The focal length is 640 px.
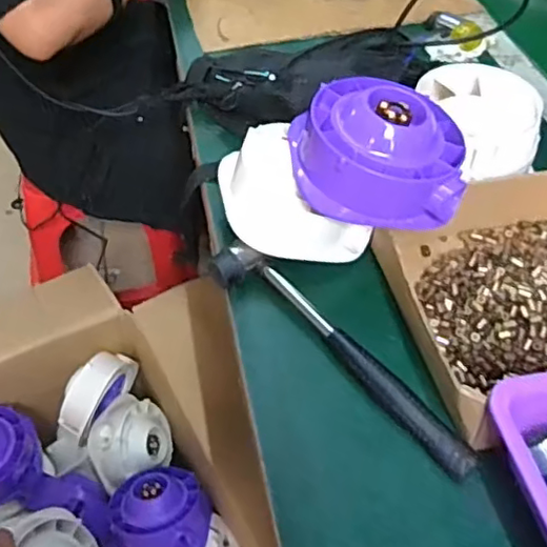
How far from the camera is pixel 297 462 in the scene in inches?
19.20

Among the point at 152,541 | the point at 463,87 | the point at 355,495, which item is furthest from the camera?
the point at 152,541

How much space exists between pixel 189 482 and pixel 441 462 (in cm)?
49.1

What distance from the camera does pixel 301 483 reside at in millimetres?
480

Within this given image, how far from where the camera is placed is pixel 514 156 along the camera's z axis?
61.4cm

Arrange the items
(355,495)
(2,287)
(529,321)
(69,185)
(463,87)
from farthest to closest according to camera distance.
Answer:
(2,287), (69,185), (463,87), (529,321), (355,495)

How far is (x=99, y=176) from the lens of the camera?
979mm

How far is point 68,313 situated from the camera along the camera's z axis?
0.987 m

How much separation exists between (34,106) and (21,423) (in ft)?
1.552

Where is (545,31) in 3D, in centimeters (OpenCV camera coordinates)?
(38.8, -35.2, 94.6)

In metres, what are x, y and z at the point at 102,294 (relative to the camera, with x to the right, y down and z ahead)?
(-0.272, 0.033, 0.996)

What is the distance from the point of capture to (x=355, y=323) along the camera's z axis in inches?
22.92

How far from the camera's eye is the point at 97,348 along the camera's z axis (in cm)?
98.3

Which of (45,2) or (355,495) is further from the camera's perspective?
(45,2)

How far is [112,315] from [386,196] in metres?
0.566

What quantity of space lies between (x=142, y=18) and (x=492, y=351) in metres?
0.785

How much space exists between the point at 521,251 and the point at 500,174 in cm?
7.5

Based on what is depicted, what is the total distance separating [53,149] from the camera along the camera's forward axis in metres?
0.932

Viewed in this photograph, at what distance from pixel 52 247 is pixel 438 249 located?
0.773 meters

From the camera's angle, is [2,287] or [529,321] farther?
[2,287]

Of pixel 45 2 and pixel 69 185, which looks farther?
pixel 69 185

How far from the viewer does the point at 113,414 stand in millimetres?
987

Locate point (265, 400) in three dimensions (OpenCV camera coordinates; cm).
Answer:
(-0.8, 9.6, 51.2)
